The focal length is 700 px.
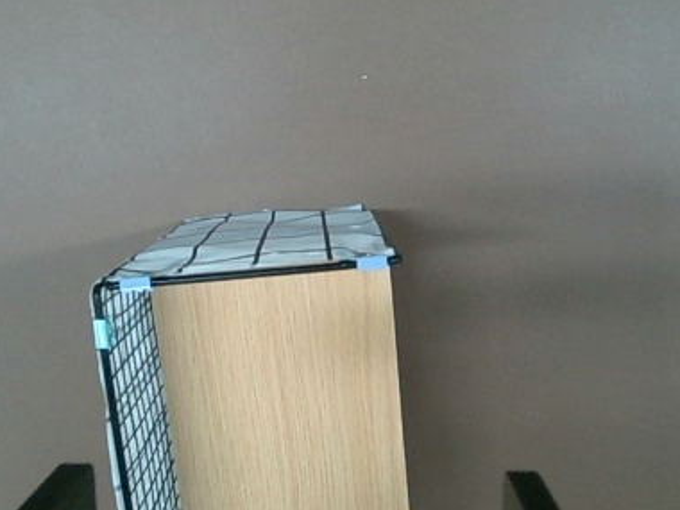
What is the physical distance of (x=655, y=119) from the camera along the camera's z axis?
0.57 metres

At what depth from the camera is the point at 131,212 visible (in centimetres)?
57.4

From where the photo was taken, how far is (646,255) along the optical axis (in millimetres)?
588

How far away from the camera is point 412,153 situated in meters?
0.57

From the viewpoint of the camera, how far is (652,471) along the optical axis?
0.62 m

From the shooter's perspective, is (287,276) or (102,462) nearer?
(287,276)

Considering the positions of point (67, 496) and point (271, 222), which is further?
point (271, 222)

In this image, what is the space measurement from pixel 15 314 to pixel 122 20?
25.9 cm

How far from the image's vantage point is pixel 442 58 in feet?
1.83

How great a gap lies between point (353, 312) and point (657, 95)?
1.136ft

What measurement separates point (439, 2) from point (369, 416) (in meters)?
0.33

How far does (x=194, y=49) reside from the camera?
553 mm

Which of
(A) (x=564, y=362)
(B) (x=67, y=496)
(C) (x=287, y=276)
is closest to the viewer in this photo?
(B) (x=67, y=496)

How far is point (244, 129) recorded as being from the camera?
565mm

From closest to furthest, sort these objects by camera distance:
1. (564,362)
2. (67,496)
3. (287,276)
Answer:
(67,496), (287,276), (564,362)

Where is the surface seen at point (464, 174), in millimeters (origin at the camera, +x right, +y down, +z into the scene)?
(103, -67, 576)

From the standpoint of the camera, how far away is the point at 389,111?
56.5 centimetres

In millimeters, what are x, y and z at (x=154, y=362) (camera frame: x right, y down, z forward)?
(-112, 65, 420)

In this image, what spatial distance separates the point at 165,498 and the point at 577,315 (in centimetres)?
37.1

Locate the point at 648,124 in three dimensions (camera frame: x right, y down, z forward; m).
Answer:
(0.256, -0.108, 0.571)

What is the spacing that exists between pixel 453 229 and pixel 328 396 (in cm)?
22.3

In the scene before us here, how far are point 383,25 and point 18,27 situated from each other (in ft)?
0.95
